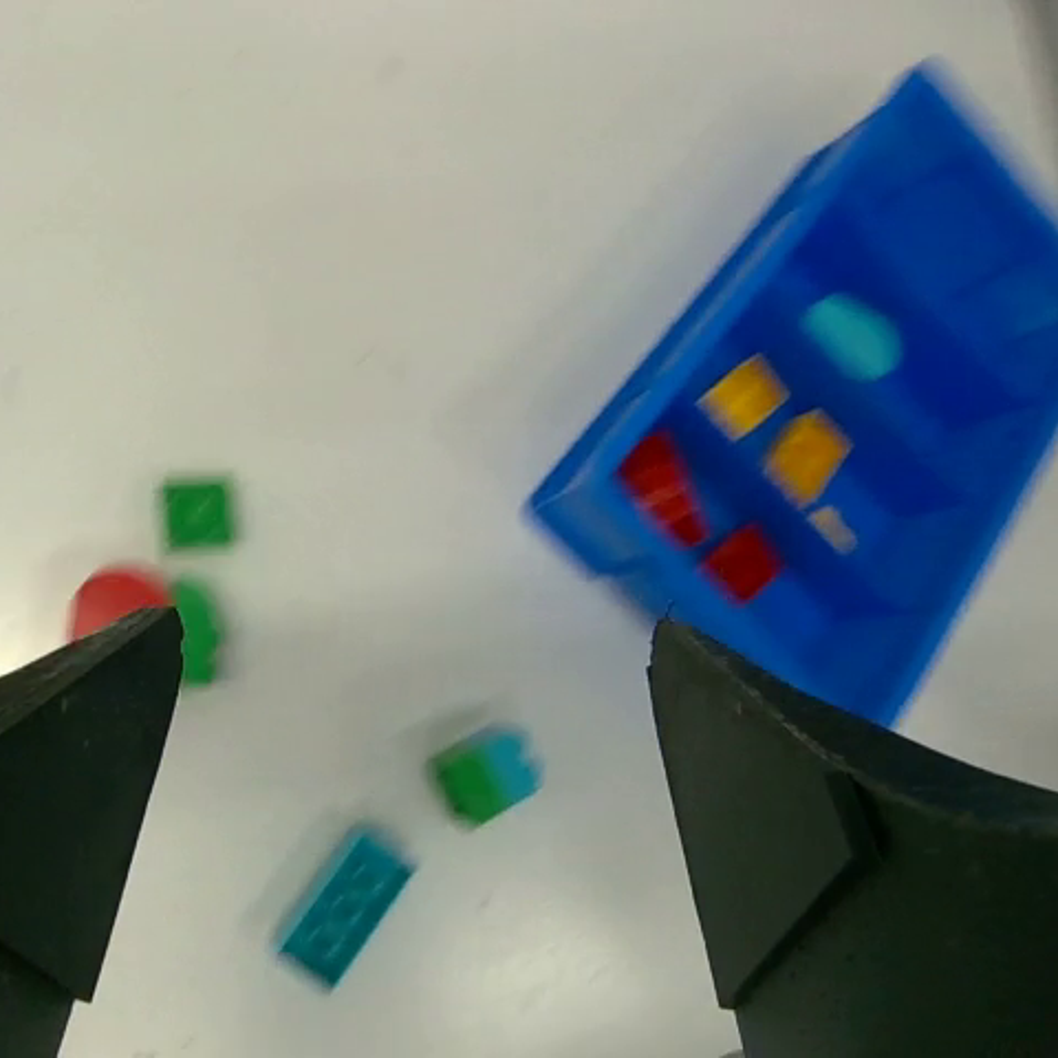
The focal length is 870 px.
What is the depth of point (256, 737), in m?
0.399
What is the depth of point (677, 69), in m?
0.544
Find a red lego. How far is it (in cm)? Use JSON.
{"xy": [741, 563], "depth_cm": 46.7}
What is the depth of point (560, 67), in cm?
51.5
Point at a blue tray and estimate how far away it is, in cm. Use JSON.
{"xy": [909, 221], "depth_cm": 55.2}
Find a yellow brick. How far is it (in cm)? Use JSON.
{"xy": [750, 391], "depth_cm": 49.0}
